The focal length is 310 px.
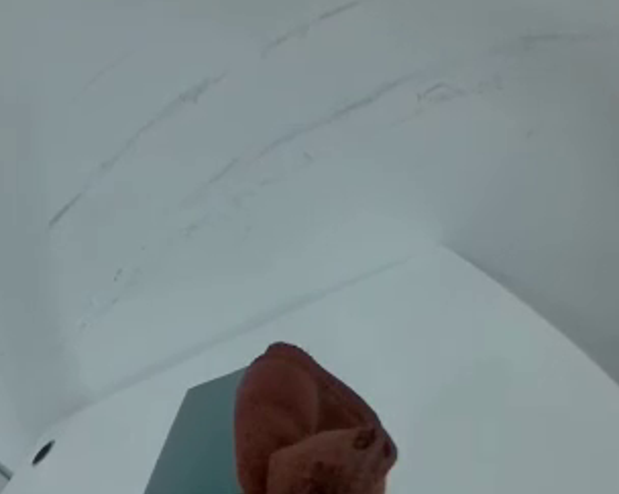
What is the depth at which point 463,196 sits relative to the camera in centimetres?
39.9

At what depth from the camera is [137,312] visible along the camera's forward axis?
1.485ft

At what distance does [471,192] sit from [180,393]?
1.545 ft

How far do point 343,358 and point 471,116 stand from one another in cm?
33.4

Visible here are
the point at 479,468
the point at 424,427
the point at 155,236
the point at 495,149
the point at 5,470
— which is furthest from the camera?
the point at 5,470

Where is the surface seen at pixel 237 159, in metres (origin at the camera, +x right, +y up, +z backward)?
(-0.089, 0.113, -0.399)

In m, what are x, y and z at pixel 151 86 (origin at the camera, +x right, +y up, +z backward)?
(-0.195, 0.221, -0.378)

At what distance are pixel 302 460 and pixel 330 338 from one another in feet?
0.817

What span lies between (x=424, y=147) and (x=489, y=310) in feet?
0.734

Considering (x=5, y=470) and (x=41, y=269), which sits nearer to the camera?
(x=41, y=269)

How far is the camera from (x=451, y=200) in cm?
40.1

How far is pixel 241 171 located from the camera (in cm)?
40.2

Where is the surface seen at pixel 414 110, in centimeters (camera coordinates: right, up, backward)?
(12.5, 16.9, -38.0)

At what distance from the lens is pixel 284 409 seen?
9.7cm

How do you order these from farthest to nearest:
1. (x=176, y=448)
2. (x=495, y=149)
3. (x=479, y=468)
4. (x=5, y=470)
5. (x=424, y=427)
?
(x=5, y=470)
(x=495, y=149)
(x=176, y=448)
(x=424, y=427)
(x=479, y=468)

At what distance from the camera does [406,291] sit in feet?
1.125

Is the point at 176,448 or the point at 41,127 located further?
the point at 41,127

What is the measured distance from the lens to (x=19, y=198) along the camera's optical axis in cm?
41.0

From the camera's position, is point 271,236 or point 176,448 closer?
point 176,448

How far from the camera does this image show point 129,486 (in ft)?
0.712

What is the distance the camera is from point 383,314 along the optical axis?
320 mm

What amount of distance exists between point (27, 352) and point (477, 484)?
0.797m

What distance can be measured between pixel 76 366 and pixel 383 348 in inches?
23.50
